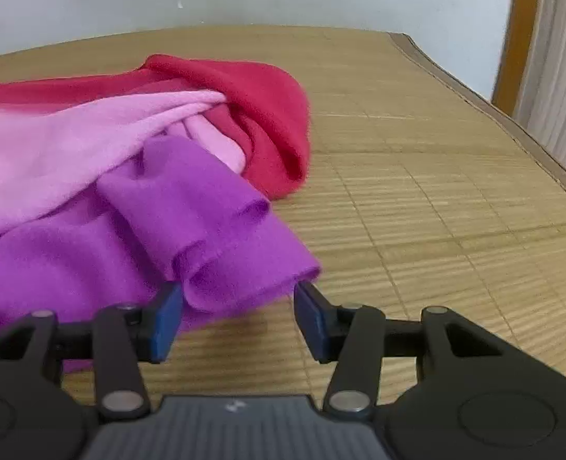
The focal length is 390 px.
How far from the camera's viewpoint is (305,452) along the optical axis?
0.168 feet

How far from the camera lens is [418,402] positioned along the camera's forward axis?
0.061 metres

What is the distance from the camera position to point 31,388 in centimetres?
5.5

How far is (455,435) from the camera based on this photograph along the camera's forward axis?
0.170 ft

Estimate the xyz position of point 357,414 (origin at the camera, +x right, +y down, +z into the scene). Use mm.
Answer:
(13, 31, 60)

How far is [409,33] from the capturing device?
695 mm

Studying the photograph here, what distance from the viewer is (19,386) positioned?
0.180 ft

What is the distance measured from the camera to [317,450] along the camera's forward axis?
0.169ft

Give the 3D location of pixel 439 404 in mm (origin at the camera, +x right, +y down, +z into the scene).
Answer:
(29, 31, 60)

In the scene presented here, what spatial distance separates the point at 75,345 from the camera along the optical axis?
85 millimetres

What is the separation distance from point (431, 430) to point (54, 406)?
0.207 feet

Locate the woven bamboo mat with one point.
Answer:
(439, 214)
